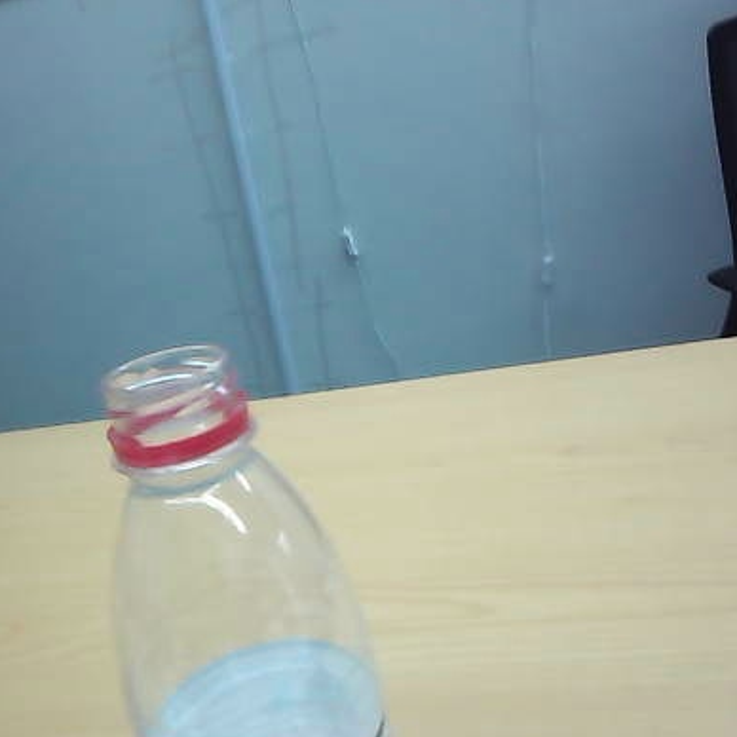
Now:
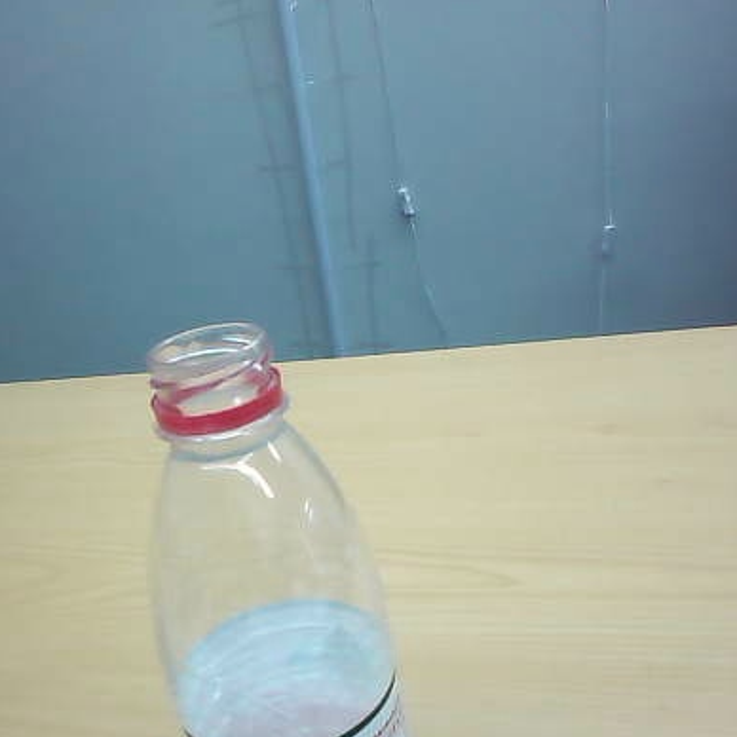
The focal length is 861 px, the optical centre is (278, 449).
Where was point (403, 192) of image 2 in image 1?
[347, 234]
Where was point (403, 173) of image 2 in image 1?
[346, 216]
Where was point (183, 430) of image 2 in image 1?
[143, 462]
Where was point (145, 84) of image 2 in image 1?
[85, 136]
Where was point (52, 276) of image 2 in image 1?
out of view
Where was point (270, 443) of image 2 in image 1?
[238, 472]
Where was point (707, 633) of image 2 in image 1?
[688, 651]
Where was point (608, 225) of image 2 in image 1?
[548, 257]
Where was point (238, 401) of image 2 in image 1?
[202, 428]
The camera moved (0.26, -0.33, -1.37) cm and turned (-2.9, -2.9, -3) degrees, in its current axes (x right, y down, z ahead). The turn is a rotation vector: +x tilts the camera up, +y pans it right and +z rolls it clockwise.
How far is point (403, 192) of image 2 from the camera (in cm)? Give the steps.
In image 1: (347, 234)
Lens distortion: small
Corrected for the turn = (347, 234) rotated by (2.9, 2.9, 3) degrees = (405, 191)
Disparity in x = 405 − 403 = 2 px, too small to triangulate
Depth ≈ 189.6 cm
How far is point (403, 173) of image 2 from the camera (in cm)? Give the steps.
In image 1: (346, 216)
Lens distortion: small
Corrected for the turn = (346, 216) rotated by (2.9, 2.9, 3) degrees = (405, 172)
Disparity in x = 405 − 403 = 2 px, too small to triangulate
Depth ≈ 187.7 cm
